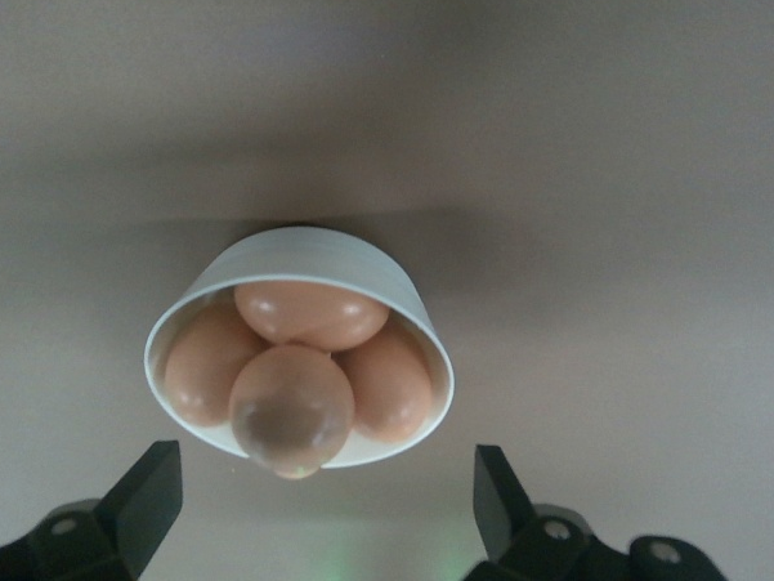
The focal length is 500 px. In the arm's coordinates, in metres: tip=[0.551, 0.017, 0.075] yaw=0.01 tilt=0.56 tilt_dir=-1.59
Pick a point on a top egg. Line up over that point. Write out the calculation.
Top egg: at (291, 407)
Spot straight below the gripper: (333, 432)
Error right in the picture ≈ -0.013 m
Error up in the picture ≈ 0.013 m
Picture right, in the arm's axes = (cos(yaw), sin(yaw)) = (cos(0.01), sin(0.01)) = (1.000, 0.010)
Picture up, in the arm's axes = (-sin(yaw), cos(yaw)) = (-0.010, 1.000)
Move = error right × picture right + error up × picture up = -0.013 × (1.000, 0.010) + 0.013 × (-0.010, 1.000) = (-0.013, 0.013) m
Goal = tip + move = (0.551, 0.017) + (-0.013, 0.013) = (0.538, 0.030) m
Distance to move = √((-0.013)² + 0.013²) = 0.018 m
Lined up to begin with (within 0.02 m)? 0.018 < 0.02, so yes
